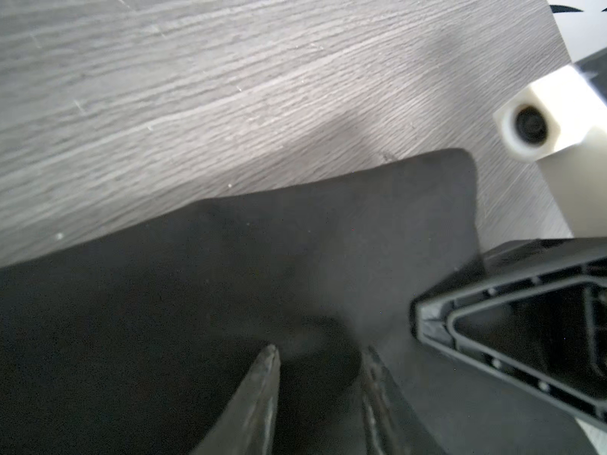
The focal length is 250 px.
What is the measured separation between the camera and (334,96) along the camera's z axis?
128 millimetres

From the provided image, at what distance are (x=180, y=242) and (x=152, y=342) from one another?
0.105ft

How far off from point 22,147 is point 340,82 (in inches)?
4.96

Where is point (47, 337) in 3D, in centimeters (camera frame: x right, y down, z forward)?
(-7.4, 3.0, 7.9)

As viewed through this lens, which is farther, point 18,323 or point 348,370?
point 348,370

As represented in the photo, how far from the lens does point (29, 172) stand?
0.269 ft

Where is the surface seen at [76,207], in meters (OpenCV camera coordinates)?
(-0.072, -0.006, 0.085)

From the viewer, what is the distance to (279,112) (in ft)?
0.379

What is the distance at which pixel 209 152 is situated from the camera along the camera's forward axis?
102 mm

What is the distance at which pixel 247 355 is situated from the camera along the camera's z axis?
0.100 meters

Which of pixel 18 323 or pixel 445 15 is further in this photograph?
pixel 445 15

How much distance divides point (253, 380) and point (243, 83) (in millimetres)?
107

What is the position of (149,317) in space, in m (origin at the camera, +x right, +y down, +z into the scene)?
(-0.052, 0.028, 0.090)

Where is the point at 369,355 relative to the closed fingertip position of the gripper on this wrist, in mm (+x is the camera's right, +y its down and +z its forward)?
(18, -7, -9)

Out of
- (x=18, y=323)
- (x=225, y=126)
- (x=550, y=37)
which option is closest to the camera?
(x=18, y=323)

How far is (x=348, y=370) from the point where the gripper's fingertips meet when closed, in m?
0.024

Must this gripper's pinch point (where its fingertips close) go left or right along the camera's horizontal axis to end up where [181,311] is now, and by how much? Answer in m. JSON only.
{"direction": "left", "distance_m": 0.047}

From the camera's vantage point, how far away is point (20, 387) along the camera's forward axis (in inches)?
3.00

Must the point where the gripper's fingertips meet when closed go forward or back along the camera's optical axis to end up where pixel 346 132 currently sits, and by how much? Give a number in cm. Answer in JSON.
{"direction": "forward", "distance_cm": 3.3}

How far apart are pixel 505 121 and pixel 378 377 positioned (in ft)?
0.448

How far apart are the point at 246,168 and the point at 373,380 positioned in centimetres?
8.5

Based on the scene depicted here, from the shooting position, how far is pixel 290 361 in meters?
0.104

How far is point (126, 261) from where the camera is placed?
88mm

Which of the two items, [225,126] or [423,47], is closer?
[225,126]

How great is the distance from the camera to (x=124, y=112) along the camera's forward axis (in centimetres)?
9.3

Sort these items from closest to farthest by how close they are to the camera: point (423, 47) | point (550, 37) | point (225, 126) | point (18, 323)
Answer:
point (18, 323) → point (225, 126) → point (423, 47) → point (550, 37)

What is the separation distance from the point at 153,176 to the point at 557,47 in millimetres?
389
